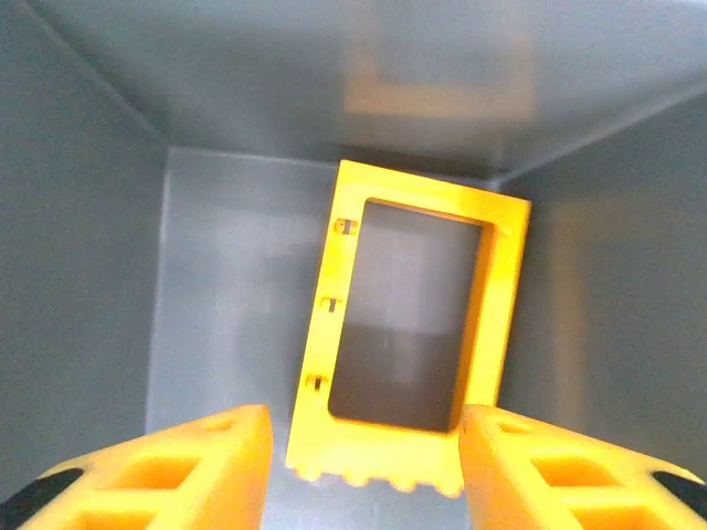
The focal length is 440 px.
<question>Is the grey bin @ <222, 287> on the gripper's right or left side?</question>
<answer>left</answer>
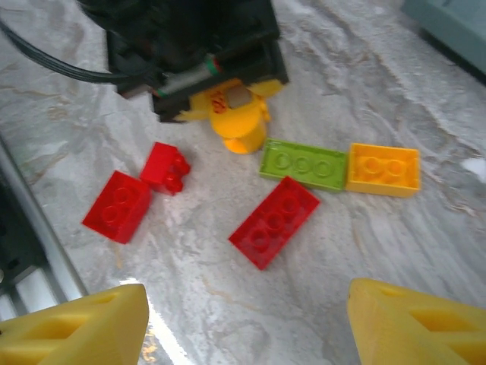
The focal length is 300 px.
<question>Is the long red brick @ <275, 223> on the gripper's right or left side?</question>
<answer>right</answer>
